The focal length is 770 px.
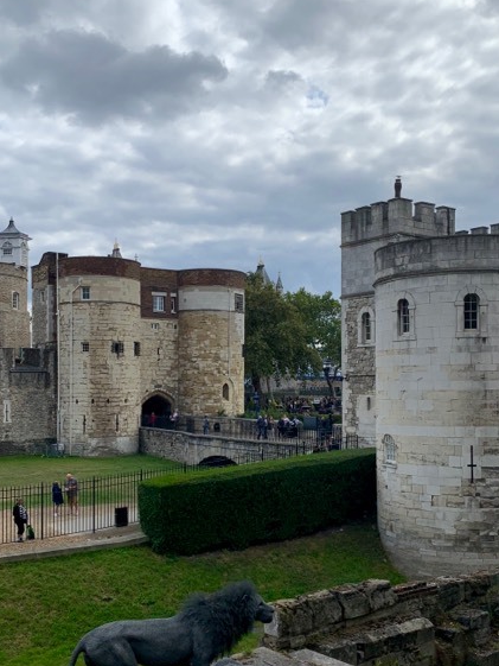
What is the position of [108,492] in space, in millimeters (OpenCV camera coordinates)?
(-4978, 5613, 26909)

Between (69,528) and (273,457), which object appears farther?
(273,457)

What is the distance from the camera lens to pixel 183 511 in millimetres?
19528

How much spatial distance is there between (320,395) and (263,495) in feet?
176

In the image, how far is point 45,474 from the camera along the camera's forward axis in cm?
3096

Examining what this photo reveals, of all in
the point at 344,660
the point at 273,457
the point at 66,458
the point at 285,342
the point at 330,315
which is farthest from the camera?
the point at 330,315

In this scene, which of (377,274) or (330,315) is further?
(330,315)

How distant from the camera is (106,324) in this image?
127 ft

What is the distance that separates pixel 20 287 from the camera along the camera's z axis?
49466 millimetres

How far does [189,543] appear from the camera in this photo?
19471mm

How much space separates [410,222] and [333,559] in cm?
1263

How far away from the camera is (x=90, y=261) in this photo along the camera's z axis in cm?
3873

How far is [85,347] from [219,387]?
8.23 m

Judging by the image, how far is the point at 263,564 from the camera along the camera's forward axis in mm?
19958

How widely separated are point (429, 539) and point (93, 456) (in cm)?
2176

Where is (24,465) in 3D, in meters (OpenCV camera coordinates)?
(-9.99, 5.90, 33.90)

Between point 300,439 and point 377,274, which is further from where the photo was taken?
point 300,439

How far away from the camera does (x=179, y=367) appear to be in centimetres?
4335

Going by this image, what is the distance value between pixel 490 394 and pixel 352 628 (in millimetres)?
9676

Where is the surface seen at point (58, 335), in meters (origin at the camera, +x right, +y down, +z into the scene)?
(-9.72, 0.14, 39.25)

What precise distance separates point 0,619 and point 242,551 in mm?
7046

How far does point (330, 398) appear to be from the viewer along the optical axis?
53342 millimetres

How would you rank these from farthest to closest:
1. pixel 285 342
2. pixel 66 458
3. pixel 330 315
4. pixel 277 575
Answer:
pixel 330 315 > pixel 285 342 > pixel 66 458 > pixel 277 575
